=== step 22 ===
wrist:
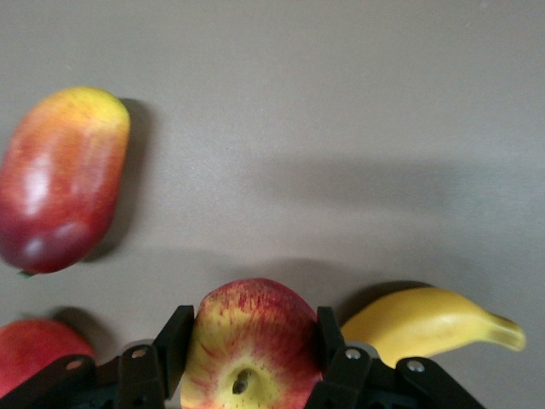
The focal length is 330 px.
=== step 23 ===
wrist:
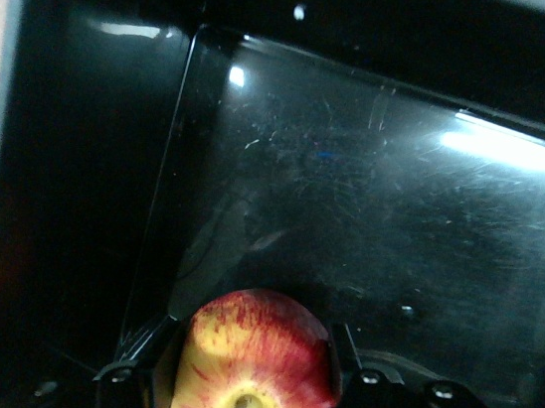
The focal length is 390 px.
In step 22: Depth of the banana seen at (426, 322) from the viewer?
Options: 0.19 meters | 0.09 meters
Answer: 0.19 meters
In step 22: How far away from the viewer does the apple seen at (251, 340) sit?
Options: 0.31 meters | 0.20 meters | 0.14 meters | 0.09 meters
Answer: 0.14 meters
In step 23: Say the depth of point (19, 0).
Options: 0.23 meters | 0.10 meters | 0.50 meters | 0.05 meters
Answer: 0.10 meters
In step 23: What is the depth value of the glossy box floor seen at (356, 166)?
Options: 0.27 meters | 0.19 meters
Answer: 0.19 meters
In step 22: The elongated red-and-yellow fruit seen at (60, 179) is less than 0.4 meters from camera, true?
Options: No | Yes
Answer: Yes
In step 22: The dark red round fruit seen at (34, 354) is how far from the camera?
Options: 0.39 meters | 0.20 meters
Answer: 0.20 meters
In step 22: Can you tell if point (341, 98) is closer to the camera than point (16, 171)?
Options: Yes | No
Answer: No
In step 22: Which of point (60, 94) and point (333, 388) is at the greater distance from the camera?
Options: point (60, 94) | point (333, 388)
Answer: point (60, 94)
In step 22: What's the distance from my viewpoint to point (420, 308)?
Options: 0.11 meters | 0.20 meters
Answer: 0.20 meters
